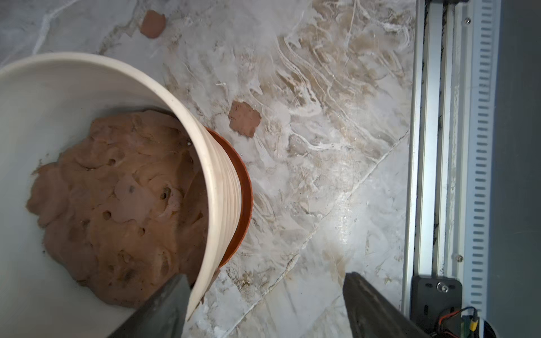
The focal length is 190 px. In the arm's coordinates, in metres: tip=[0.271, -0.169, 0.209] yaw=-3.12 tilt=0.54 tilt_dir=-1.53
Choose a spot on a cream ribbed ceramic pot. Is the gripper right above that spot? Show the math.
Cream ribbed ceramic pot: at (59, 89)
Going straight down, the gripper lands at: (268, 220)
Gap right in the image: about -0.162 m
Gap up in the image: about 0.119 m
Image right, in the arm's axes = (cos(yaw), sin(yaw)) = (cos(-3.12), sin(-3.12)) = (-1.000, -0.022)
Image up, in the arm's axes = (-sin(yaw), cos(yaw)) = (0.022, -1.000)
Move = gap right * image right + gap up * image up = -0.162 * (-1.000, -0.022) + 0.119 * (0.022, -1.000) = (0.165, -0.115) m
Goal = tip + move = (0.271, -0.169) + (0.165, -0.115) = (0.436, -0.284) m
Distance to move = sqrt(0.165^2 + (-0.115)^2) = 0.201 m
Lined up (within 0.02 m)? 0.201 >= 0.02, so no
